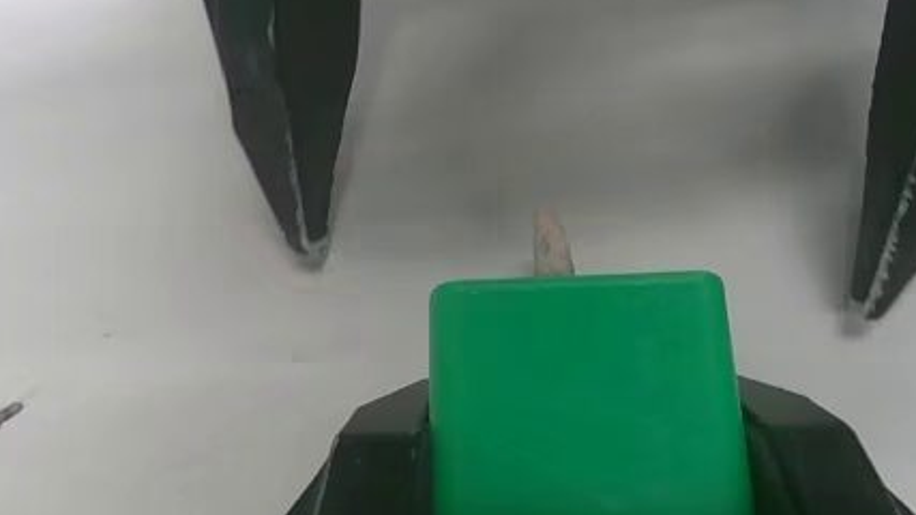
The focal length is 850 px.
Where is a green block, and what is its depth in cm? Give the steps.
Location: (591, 468)
Edge pixels: (434, 457), (742, 442)
Apparent size = sqrt((742 - 434)**2 + (457 - 442)**2) = 308 px
Actual size ~ 2.7 cm
Distance from the camera = focal length * actual size / apparent size = 850 * 2.7 / 308 = 7.5 cm
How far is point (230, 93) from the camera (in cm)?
9.9
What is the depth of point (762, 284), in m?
0.109
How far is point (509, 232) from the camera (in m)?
0.116
